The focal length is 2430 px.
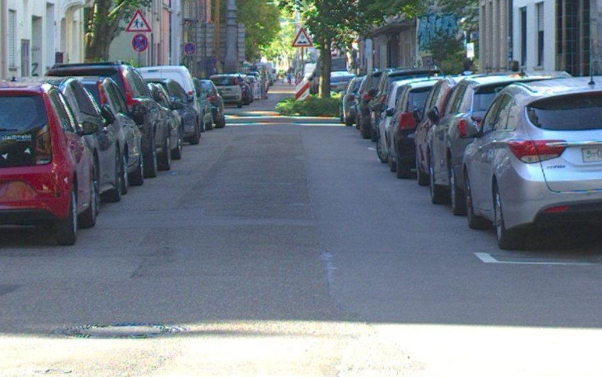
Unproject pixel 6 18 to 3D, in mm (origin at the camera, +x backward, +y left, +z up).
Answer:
(-50642, 6141, 3507)

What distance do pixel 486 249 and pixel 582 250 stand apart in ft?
2.90

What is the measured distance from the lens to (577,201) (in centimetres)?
2056

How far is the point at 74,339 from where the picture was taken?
1386 cm

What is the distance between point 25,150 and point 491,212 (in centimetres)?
516

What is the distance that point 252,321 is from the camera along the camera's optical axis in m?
14.8

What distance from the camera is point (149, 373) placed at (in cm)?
1231

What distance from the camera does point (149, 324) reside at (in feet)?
48.2

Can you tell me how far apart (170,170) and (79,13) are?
100ft

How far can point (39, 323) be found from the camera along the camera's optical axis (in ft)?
47.8

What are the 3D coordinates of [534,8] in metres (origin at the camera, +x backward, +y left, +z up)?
(-60.18, -5.79, 4.41)

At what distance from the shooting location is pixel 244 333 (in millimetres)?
14056

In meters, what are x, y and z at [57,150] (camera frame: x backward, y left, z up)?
(-21.55, 2.16, 0.33)

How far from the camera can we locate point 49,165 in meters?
21.6

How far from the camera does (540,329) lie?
14.5 metres

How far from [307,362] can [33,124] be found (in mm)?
9549
